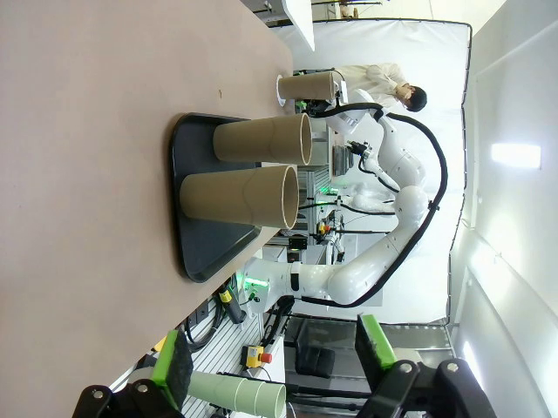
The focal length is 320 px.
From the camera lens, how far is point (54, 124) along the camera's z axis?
0.230 meters

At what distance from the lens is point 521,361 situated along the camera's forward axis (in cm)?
192.9

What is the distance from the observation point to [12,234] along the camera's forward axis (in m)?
0.194

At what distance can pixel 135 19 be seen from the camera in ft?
1.013

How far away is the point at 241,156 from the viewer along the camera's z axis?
524mm

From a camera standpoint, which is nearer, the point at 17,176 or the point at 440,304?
the point at 17,176

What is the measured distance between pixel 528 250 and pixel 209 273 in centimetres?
283.1

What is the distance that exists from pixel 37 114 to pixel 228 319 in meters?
0.866

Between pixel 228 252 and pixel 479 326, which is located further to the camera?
pixel 479 326

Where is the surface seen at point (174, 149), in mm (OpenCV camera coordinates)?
(-134, -90, 408)

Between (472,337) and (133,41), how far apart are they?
3.933m

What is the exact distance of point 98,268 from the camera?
0.975 ft

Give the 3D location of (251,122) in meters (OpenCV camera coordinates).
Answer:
(-0.037, -0.155, 0.508)

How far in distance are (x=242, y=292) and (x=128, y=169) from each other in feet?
2.273

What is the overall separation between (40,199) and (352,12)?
13.243ft

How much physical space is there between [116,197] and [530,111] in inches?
124.03

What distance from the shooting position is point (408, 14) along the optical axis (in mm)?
3023

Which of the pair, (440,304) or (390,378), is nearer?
(390,378)

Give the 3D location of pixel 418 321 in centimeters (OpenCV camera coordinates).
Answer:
(182.1, 133.8, 356.4)

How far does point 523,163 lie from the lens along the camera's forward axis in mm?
2230

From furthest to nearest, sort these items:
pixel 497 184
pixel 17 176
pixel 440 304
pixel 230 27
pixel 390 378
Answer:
pixel 440 304, pixel 497 184, pixel 230 27, pixel 17 176, pixel 390 378

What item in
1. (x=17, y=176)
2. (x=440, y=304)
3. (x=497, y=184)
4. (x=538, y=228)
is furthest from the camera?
(x=440, y=304)

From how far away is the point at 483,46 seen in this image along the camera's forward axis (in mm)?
2756
